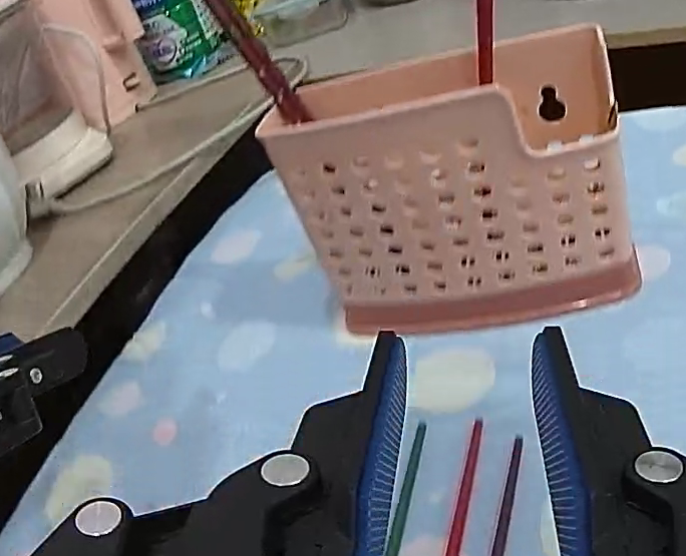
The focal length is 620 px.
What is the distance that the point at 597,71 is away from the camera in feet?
0.98

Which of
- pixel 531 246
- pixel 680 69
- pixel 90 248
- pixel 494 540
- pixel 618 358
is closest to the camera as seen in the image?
pixel 494 540

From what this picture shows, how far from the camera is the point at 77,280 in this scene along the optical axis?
1.520 ft

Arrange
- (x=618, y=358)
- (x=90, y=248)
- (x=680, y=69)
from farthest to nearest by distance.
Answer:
(x=680, y=69) > (x=90, y=248) > (x=618, y=358)

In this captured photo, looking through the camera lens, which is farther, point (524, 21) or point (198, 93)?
point (198, 93)

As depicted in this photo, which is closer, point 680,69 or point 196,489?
point 196,489

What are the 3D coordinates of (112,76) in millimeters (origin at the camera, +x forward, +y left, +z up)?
(753, 313, 251)

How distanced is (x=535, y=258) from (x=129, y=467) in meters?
0.29

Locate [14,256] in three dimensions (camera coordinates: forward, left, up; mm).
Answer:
(511, 302, 10)

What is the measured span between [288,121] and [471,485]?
22.5 cm

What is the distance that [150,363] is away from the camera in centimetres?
45.8

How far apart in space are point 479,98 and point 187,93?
0.59m

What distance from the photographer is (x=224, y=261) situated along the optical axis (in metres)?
0.53

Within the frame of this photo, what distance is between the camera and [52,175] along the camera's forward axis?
0.62 m

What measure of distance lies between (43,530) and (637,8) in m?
0.74

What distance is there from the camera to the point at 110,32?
0.72 m

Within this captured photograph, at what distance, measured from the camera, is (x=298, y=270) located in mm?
480

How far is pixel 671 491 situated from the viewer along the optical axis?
2.73 inches

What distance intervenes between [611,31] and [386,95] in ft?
1.15

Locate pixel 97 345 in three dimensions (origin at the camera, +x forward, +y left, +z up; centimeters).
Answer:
(51.5, 21.6, -6.3)

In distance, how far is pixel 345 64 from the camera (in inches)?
28.47

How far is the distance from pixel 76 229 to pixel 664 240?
1.620 feet

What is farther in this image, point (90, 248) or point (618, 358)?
point (90, 248)
